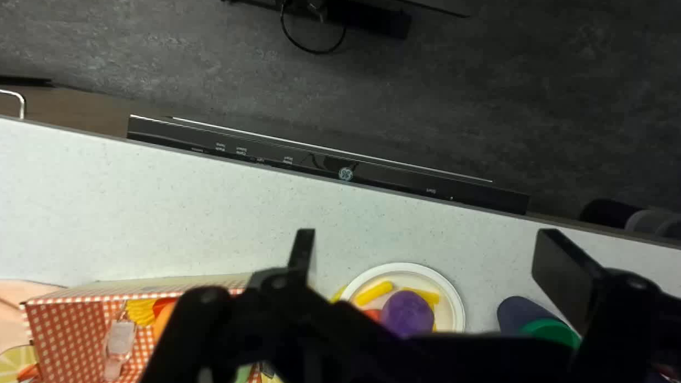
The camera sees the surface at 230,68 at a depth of 135 cm.
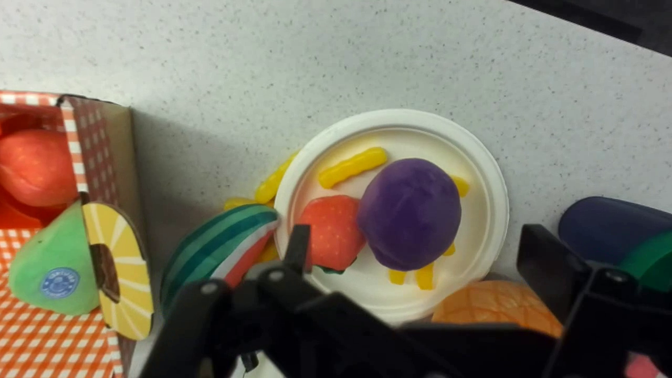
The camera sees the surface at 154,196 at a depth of 30 cm.
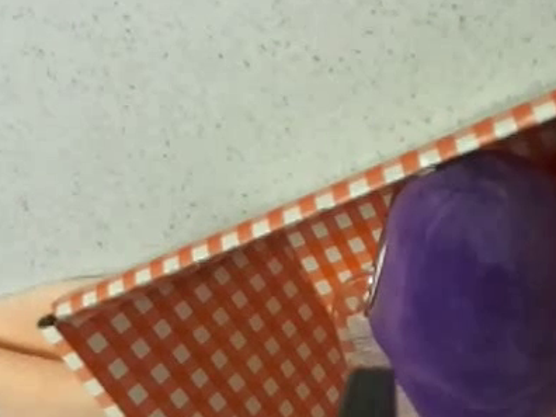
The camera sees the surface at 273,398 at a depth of 38 cm.
